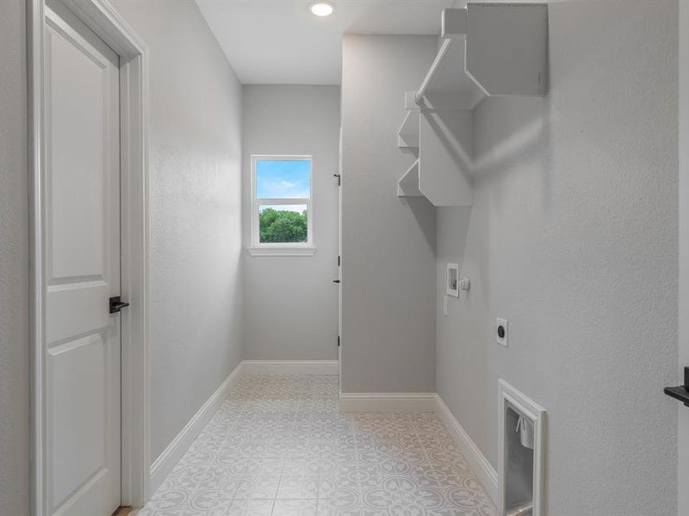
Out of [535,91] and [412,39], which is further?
[412,39]

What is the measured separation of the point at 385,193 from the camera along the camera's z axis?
113 inches

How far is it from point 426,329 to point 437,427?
637 mm

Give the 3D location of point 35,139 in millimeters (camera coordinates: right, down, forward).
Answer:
(-861, -330, 1156)

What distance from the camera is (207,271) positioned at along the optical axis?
2.76 m

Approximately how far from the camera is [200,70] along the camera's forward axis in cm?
260

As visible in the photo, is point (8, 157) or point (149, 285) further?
point (149, 285)

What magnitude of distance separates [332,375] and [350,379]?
3.11 feet

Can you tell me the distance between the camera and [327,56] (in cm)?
321

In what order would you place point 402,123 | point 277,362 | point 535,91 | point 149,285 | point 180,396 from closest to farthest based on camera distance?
point 535,91 → point 149,285 → point 180,396 → point 402,123 → point 277,362

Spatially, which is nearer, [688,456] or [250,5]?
[688,456]

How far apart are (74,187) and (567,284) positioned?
66.1 inches

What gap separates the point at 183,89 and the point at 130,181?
814 millimetres

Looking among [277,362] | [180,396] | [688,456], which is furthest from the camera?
[277,362]

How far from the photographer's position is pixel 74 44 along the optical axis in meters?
1.46

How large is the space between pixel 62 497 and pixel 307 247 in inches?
105

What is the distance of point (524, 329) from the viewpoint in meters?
1.53

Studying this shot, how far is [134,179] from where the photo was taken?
1.78m

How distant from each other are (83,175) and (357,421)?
83.1 inches

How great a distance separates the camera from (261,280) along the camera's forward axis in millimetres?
3814

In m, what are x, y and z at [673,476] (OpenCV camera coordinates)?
(0.68, 0.45, 0.85)

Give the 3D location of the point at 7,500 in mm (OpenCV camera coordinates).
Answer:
(-871, 629, 1071)

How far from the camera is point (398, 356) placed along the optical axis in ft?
9.45
